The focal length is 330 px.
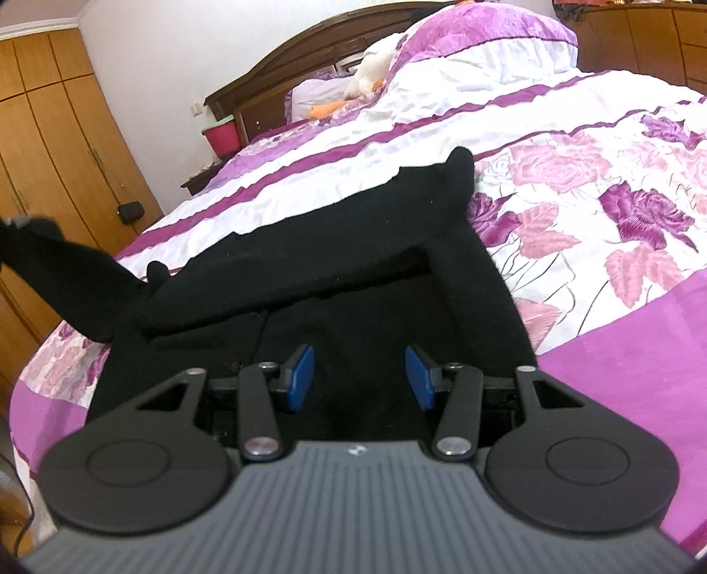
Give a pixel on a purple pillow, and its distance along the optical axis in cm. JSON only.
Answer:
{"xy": [486, 26], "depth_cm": 72.1}

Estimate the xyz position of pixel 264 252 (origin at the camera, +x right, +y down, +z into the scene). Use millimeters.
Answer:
(-102, -22, 351)

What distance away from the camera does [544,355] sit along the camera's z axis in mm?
150

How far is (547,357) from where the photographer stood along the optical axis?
14.8 cm

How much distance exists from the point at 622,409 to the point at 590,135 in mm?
362

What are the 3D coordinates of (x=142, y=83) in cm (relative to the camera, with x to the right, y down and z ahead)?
(-179.0, -156.8, 193.9)

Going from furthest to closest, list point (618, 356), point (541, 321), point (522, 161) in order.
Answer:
point (522, 161) > point (541, 321) > point (618, 356)

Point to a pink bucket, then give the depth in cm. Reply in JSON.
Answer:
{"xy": [220, 137], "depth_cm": 201.2}

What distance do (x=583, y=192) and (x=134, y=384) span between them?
1.488 ft

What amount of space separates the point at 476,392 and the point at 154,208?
310.2 cm

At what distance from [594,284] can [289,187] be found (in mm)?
504

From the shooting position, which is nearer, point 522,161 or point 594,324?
point 594,324

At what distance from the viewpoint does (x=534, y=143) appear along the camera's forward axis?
0.333 metres

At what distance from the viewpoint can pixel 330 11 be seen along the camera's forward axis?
1700mm

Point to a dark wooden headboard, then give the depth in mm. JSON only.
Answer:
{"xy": [274, 79], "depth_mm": 1938}

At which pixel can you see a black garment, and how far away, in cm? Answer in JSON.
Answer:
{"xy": [353, 247], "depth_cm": 29.0}

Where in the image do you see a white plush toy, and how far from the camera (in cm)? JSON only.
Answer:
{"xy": [371, 71], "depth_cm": 140.4}

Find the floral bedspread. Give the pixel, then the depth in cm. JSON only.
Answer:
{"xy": [619, 212], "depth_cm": 19.6}

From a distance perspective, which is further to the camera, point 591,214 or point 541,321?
point 591,214

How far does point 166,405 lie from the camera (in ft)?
0.236

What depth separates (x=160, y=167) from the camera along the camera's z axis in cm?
237.7

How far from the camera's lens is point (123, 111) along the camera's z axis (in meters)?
2.063

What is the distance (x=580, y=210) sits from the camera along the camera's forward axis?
216 millimetres
